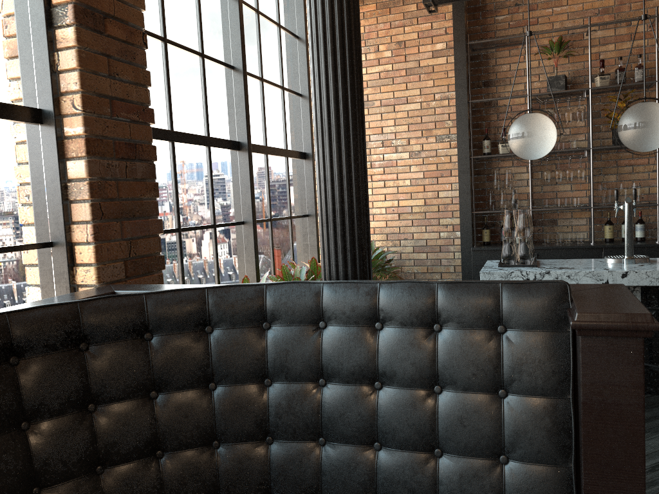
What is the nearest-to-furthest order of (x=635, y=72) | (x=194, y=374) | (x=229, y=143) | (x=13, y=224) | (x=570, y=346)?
1. (x=570, y=346)
2. (x=194, y=374)
3. (x=13, y=224)
4. (x=229, y=143)
5. (x=635, y=72)

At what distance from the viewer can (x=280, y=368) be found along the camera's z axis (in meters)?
1.75

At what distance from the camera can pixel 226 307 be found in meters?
1.78

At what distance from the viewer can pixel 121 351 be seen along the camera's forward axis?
1673 millimetres

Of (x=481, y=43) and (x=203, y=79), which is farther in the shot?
(x=481, y=43)

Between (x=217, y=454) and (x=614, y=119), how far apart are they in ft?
17.2

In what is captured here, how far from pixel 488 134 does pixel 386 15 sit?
65.8 inches

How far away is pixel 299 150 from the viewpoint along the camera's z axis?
16.6ft

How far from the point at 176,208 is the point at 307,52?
2435 millimetres

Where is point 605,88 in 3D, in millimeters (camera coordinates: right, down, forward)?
(2691, -1548, 5568)

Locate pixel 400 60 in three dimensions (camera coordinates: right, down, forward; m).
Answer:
(0.75, -1.97, 6.01)

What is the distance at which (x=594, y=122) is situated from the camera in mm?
5812

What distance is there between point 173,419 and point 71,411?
0.28 metres

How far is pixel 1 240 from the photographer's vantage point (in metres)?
2.21

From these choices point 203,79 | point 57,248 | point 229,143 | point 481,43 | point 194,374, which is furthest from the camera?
point 481,43

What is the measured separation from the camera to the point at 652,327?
51.8 inches

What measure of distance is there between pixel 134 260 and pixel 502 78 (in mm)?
4786

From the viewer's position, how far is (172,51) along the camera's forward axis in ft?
10.8

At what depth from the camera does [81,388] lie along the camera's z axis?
160 centimetres

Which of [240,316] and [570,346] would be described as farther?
[240,316]

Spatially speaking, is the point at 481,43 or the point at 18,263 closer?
the point at 18,263

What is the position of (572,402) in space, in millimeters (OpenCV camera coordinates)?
(640, 411, 1504)

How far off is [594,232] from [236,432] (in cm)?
485
